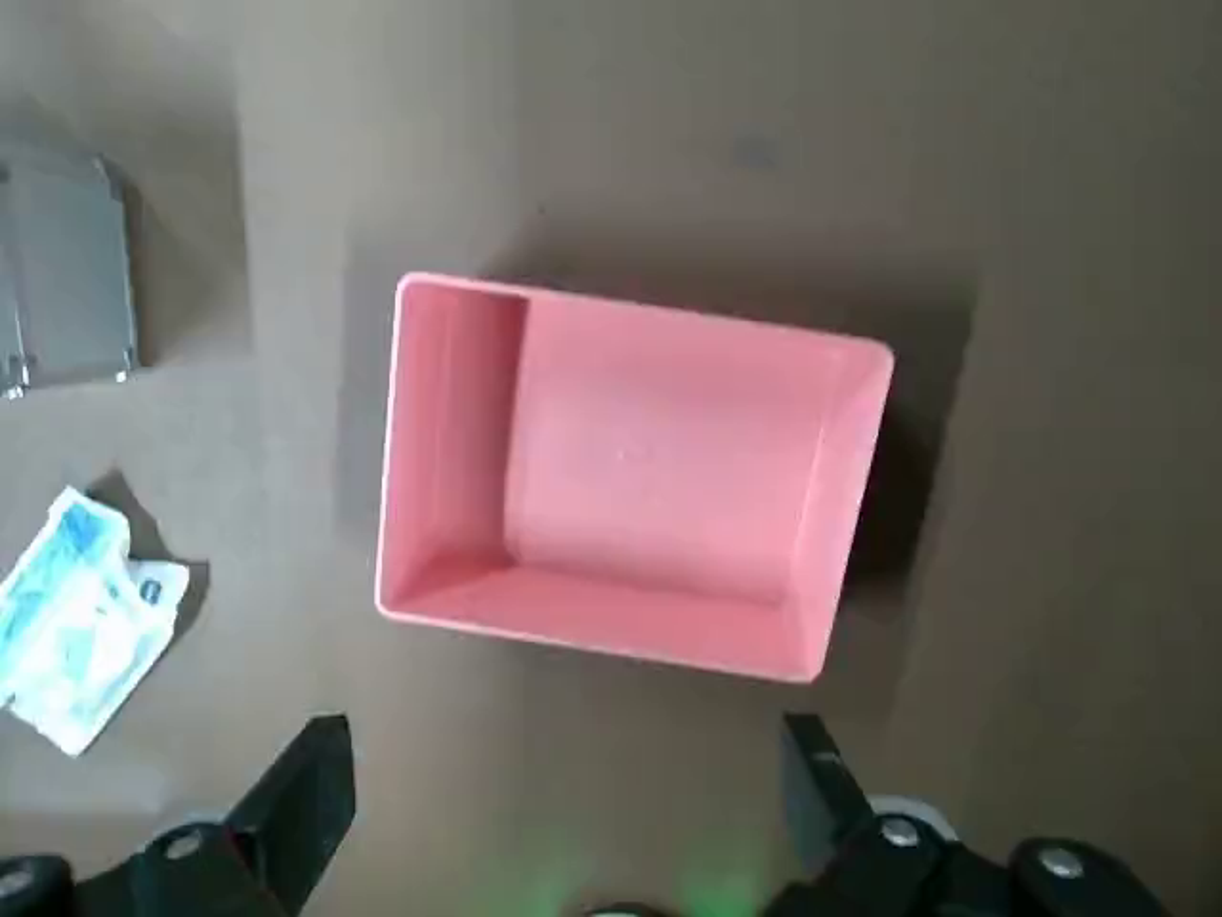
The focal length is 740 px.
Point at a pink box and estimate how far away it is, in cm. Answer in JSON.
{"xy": [625, 478], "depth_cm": 59.3}
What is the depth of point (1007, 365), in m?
0.558
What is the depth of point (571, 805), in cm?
67.3
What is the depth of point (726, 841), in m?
0.672
